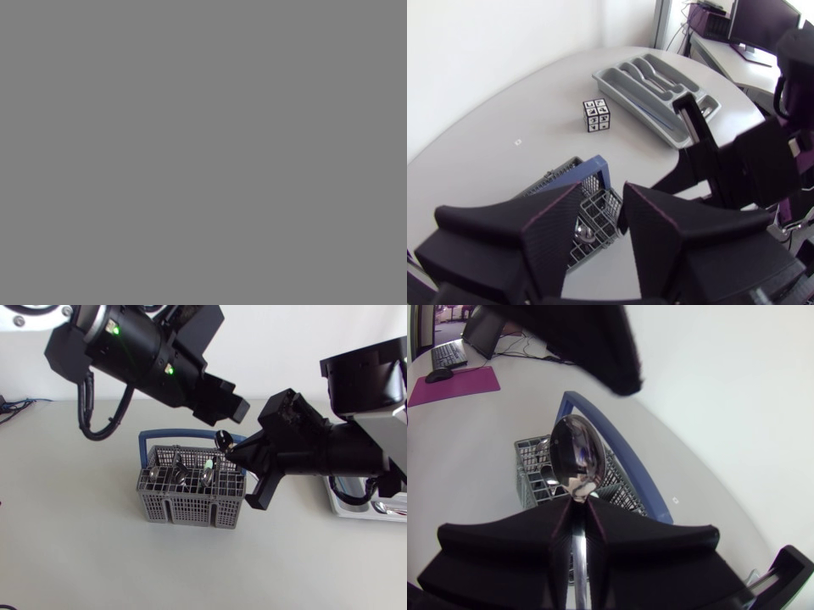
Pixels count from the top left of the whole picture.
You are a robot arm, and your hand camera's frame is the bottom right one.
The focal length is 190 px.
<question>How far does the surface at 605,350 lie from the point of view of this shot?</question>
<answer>around 9.2 cm</answer>
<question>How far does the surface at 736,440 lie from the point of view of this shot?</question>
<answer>around 56.1 cm</answer>
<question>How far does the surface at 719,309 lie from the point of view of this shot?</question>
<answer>around 44.1 cm</answer>
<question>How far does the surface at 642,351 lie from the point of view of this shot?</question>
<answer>around 74.4 cm</answer>
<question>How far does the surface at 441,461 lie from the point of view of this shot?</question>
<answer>around 29.7 cm</answer>
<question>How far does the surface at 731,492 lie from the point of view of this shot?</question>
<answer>around 60.4 cm</answer>
